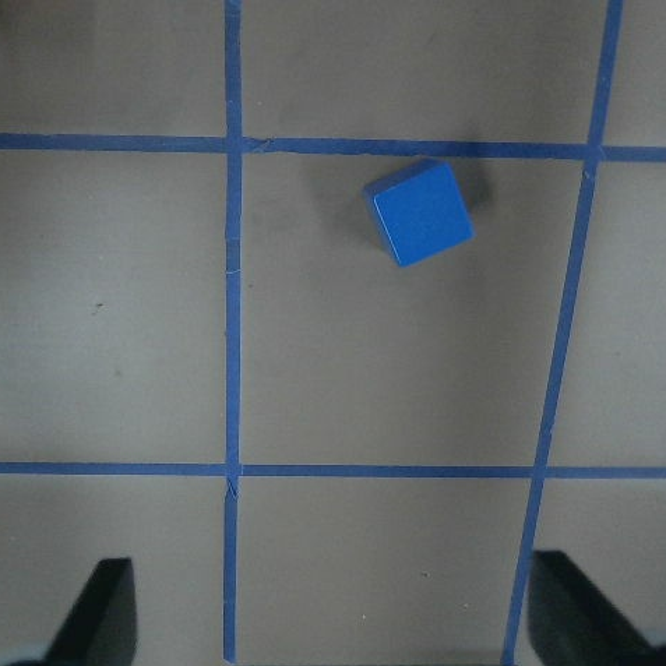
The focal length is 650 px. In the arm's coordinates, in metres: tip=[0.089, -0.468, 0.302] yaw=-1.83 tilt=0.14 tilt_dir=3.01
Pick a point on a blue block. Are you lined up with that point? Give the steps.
Blue block: pixel (418, 205)
Going straight down, the gripper lands at: (288, 311)
Error right in the picture ≈ 0.077 m
Error up in the picture ≈ 0.073 m
Picture right, in the arm's axes = (cos(yaw), sin(yaw)) = (cos(-1.83), sin(-1.83)) = (-0.256, -0.967)
Picture up, in the arm's axes = (-sin(yaw), cos(yaw)) = (0.967, -0.256)
Move = error right × picture right + error up × picture up = 0.077 × (-0.256, -0.967) + 0.073 × (0.967, -0.256) = (0.051, -0.093) m
Target = tip + move = (0.089, -0.468) + (0.051, -0.093) = (0.140, -0.561) m
Length of the move = √(0.051² + (-0.093)²) = 0.106 m
Lined up (within 0.02 m)? 0.106 ≥ 0.02, so no
